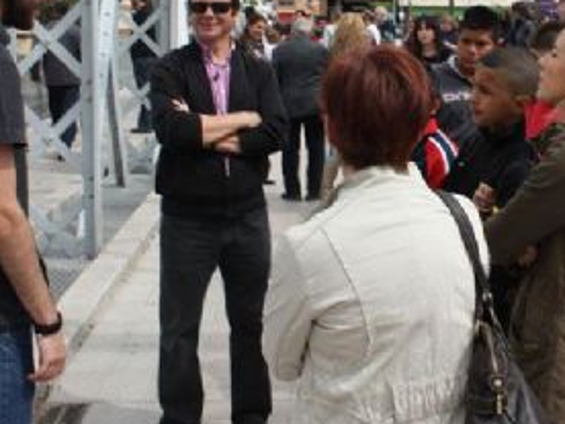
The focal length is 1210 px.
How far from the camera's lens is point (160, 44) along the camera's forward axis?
1175 centimetres

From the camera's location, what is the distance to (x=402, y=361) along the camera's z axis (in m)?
2.37

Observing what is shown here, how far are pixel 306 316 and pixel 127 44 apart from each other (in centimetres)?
946

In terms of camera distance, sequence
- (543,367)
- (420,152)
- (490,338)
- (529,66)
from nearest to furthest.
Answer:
(490,338) → (543,367) → (529,66) → (420,152)

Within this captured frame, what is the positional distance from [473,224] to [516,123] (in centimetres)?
125

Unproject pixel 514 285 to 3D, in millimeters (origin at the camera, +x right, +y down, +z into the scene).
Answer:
(627, 200, 3232)

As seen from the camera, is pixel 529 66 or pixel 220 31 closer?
pixel 529 66

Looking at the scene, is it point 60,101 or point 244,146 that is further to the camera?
point 60,101

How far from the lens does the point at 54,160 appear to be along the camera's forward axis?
46.1ft

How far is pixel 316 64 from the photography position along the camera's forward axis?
11.1 metres

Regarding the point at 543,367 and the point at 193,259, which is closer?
the point at 543,367

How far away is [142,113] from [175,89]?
10053 mm

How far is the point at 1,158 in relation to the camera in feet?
9.32

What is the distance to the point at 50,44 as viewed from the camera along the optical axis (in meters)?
7.90

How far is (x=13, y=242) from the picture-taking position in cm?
288

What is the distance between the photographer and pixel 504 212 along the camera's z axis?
2.93 metres

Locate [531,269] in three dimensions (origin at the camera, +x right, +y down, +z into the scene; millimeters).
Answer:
(632, 147, 3040)

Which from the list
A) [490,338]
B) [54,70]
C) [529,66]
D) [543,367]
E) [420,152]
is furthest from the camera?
[54,70]

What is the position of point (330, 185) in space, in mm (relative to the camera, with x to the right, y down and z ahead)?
(105, -58, 2625)

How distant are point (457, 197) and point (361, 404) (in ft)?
1.61

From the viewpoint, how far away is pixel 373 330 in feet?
7.65

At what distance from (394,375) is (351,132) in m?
0.49

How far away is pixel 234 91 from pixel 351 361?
2.60 meters
